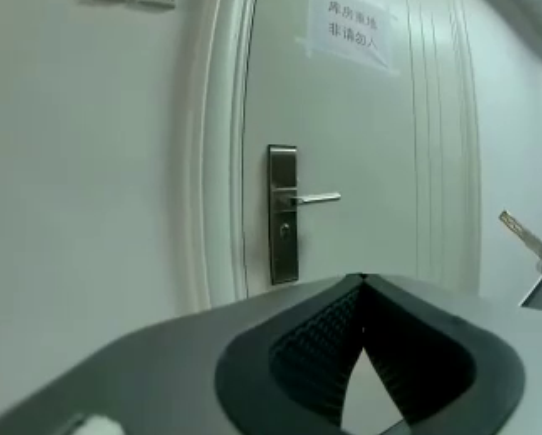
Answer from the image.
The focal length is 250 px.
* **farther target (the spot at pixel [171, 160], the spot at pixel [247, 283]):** The spot at pixel [247, 283].
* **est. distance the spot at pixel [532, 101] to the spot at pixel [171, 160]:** 223.4 cm.
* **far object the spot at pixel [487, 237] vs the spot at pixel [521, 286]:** The spot at pixel [521, 286].
